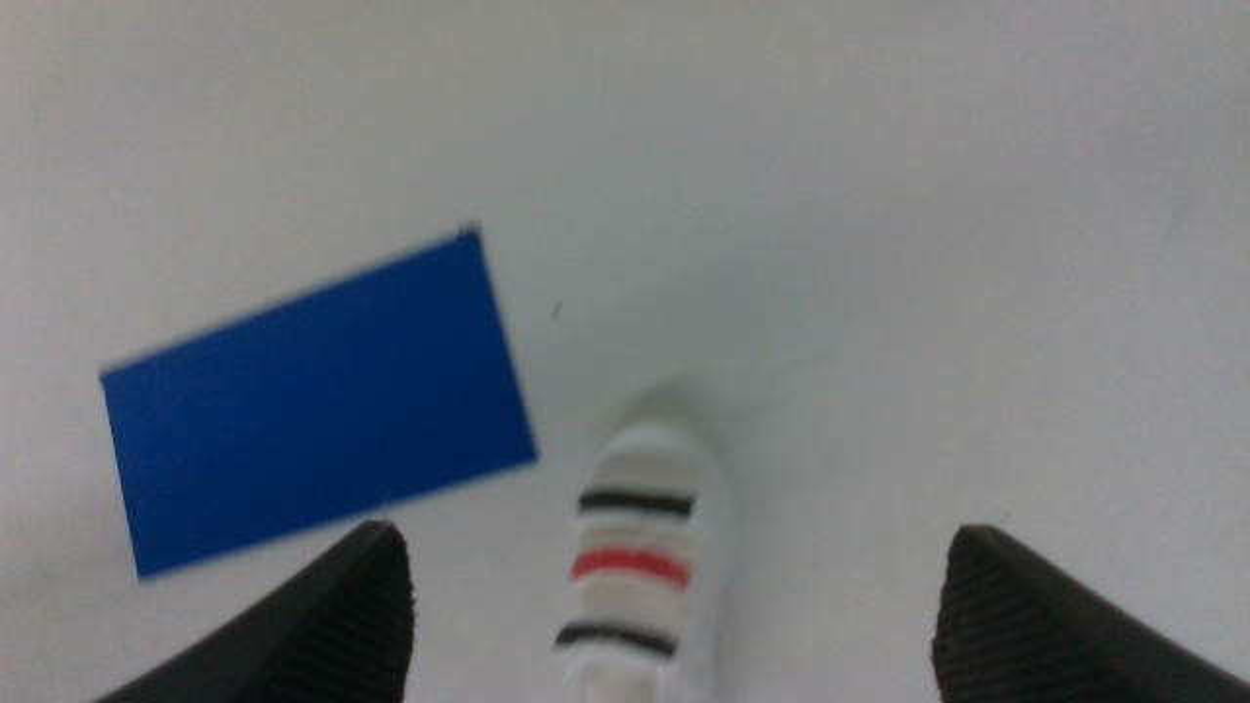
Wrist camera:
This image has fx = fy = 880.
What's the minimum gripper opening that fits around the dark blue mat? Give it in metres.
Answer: 0.097
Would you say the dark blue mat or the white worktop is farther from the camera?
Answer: dark blue mat
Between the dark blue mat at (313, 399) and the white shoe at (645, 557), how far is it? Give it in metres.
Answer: 0.175
